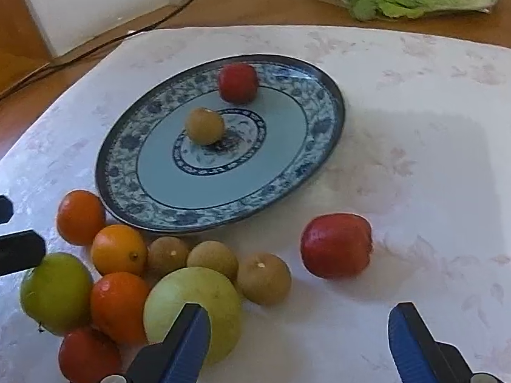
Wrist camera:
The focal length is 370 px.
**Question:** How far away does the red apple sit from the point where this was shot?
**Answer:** Somewhere near 16.2 centimetres.

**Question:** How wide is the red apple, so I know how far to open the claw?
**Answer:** 3.3 centimetres, roughly.

